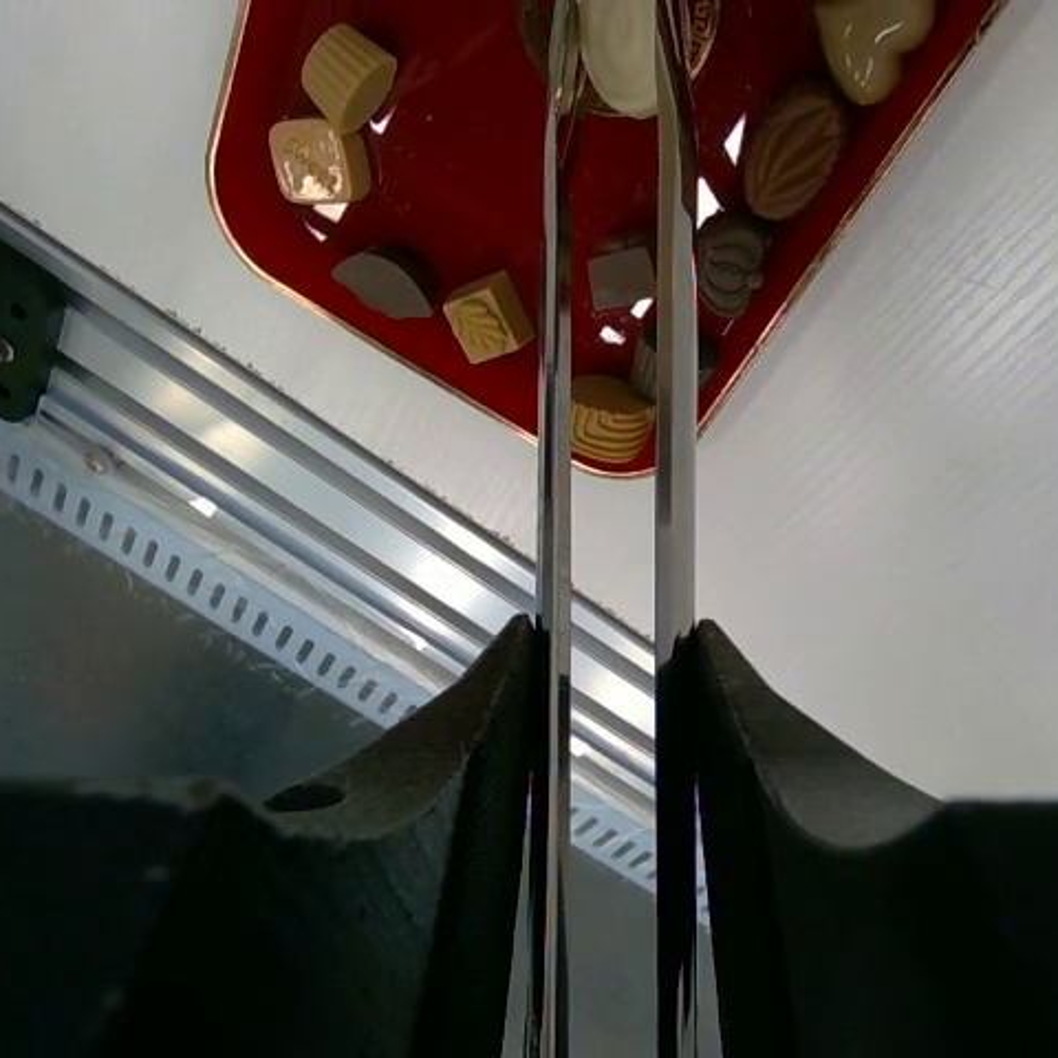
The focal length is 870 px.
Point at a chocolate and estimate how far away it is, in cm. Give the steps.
Location: (796, 137)
Endpoints: (757, 125), (827, 175)
Size in the image = √((827 − 757)² + (175 − 125)²) = 86 px
True size ≈ 2.2 cm
Depth = focal length × true size ÷ size in the image = 870 × 2.2 ÷ 86 = 22.3 cm
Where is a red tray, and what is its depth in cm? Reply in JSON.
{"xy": [455, 155], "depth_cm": 25.2}
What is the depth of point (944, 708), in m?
0.327
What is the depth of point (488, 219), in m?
0.260
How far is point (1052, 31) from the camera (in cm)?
20.7
